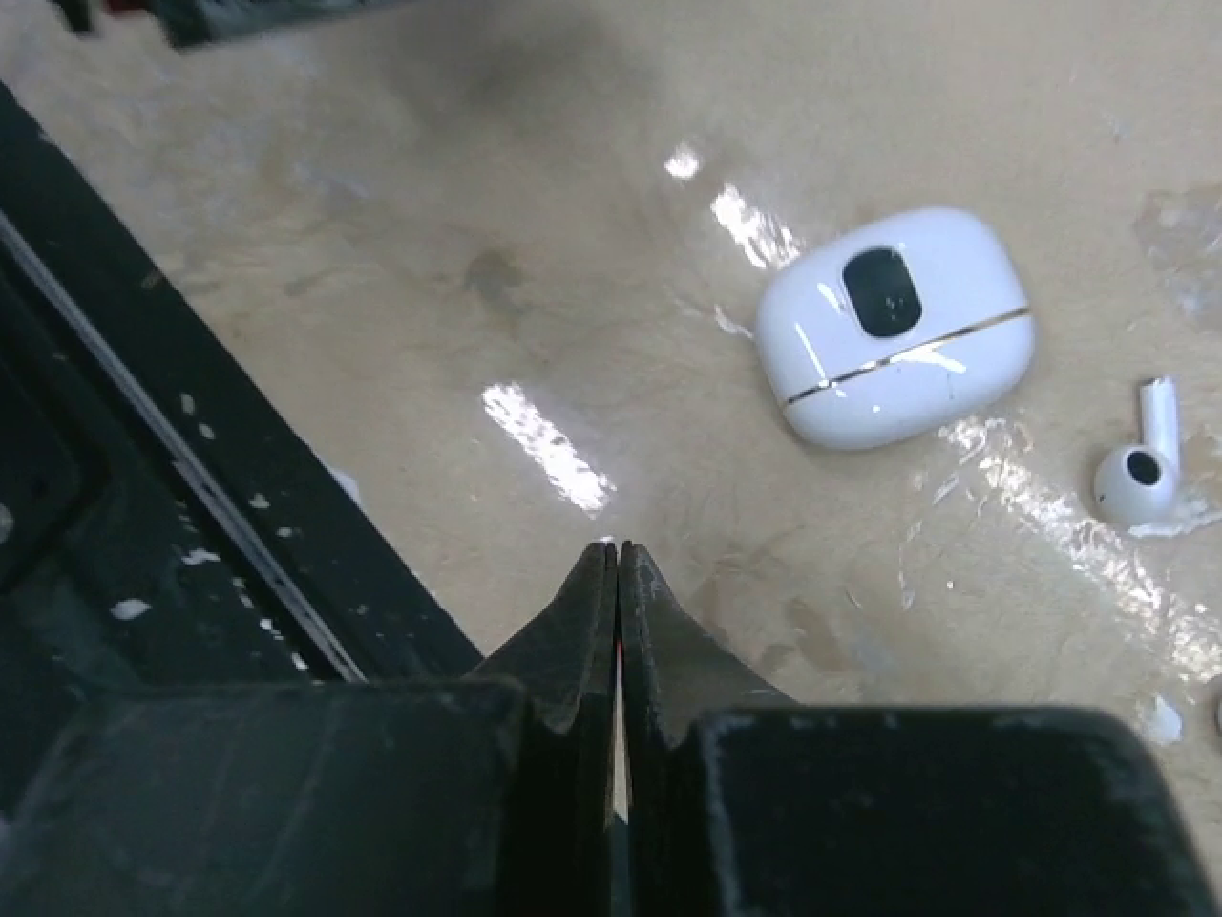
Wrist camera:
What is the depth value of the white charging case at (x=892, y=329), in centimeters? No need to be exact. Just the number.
15
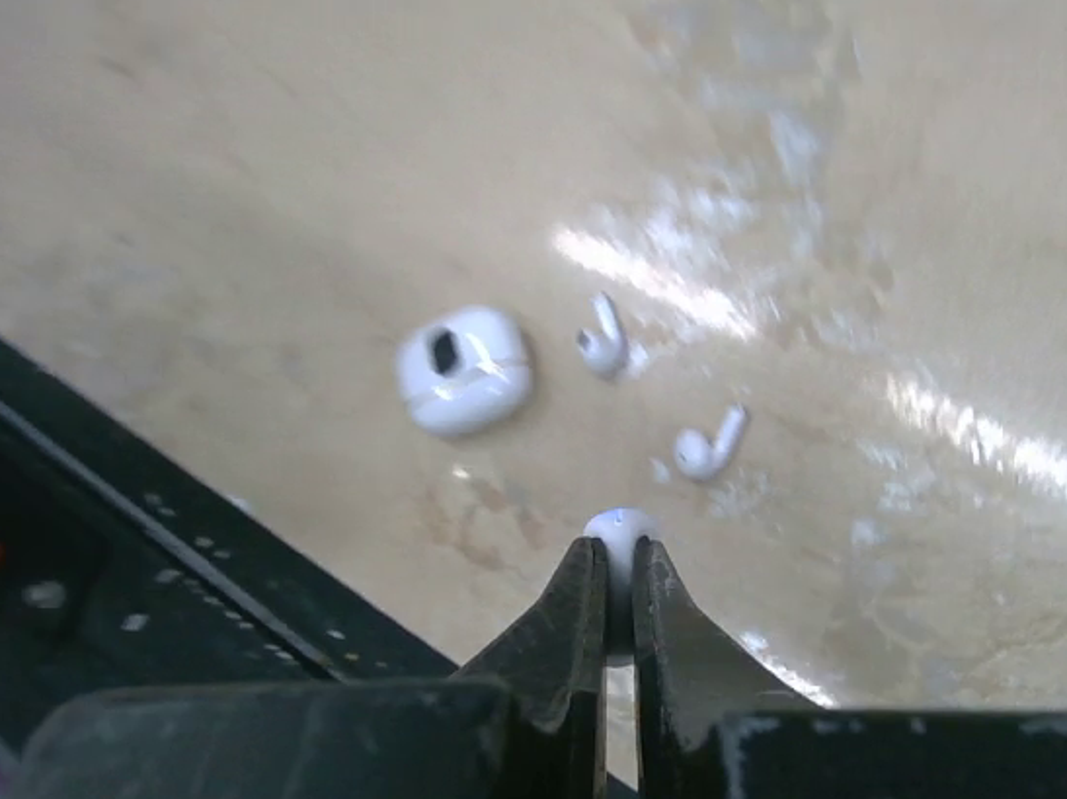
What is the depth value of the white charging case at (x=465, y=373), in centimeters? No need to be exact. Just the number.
29
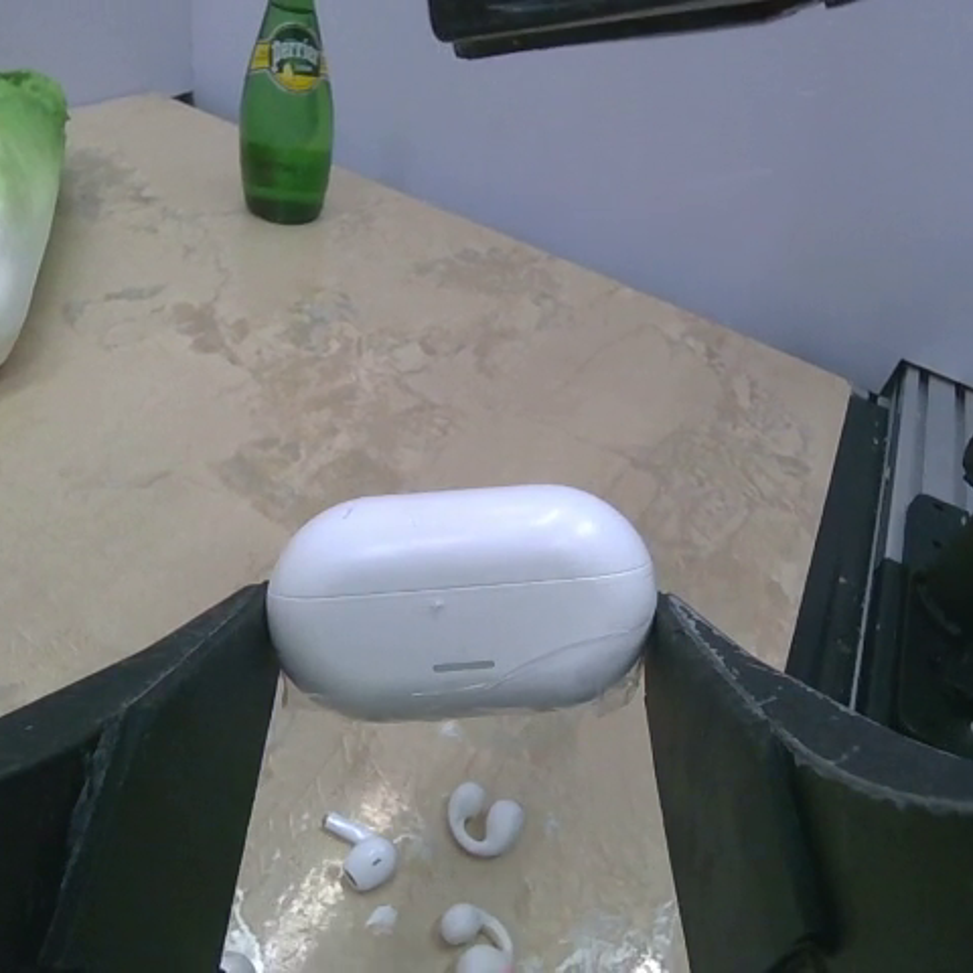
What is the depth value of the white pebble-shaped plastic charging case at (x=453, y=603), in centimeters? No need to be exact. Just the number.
13
